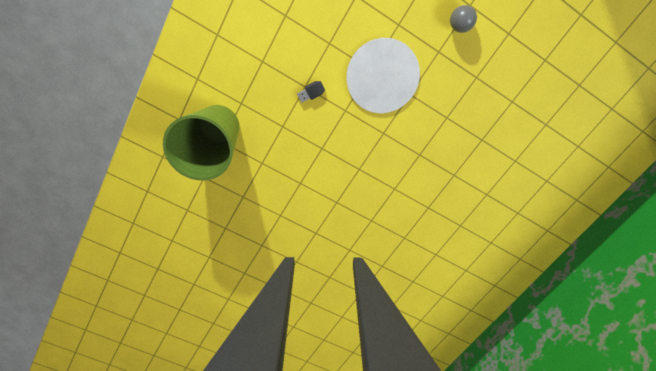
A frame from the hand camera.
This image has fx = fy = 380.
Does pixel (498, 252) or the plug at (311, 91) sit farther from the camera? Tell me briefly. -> Pixel (498, 252) is the farther one.
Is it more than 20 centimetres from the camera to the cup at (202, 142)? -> Yes.
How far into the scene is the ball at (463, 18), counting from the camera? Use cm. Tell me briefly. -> 40.7 centimetres, roughly.
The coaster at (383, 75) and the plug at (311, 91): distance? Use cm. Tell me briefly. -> Around 8.7 centimetres, point to point.
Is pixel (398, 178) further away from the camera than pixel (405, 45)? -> Yes.
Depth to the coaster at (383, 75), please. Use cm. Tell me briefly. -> It's 45.2 centimetres away.
